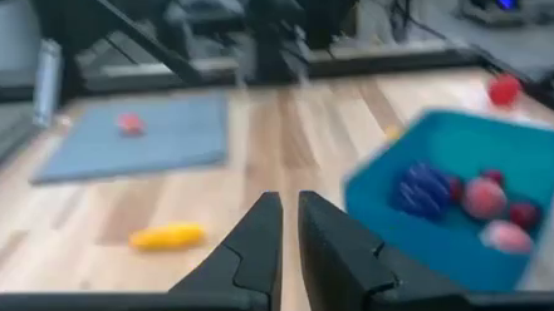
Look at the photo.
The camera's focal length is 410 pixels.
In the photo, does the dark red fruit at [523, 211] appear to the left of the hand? Nope
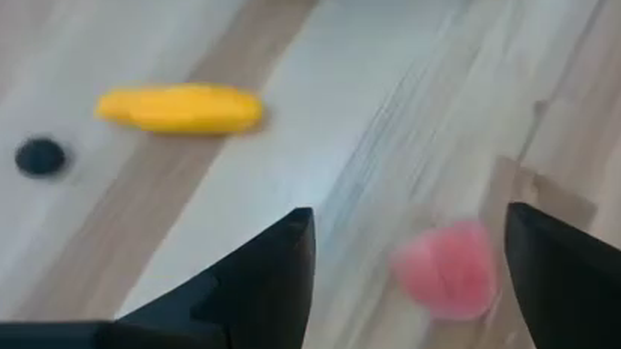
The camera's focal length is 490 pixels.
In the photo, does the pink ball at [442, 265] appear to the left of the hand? Nope
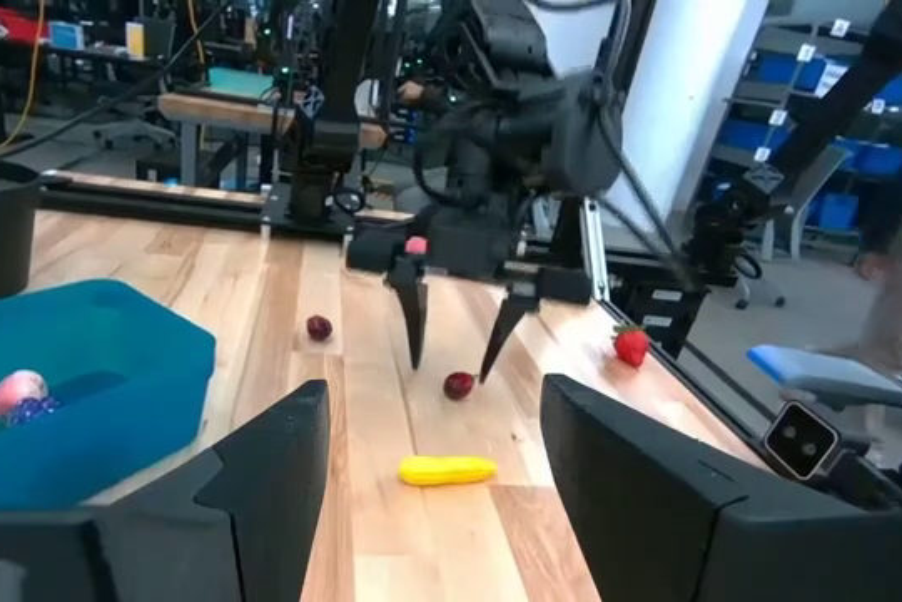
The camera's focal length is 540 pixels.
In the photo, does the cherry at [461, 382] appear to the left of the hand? Nope
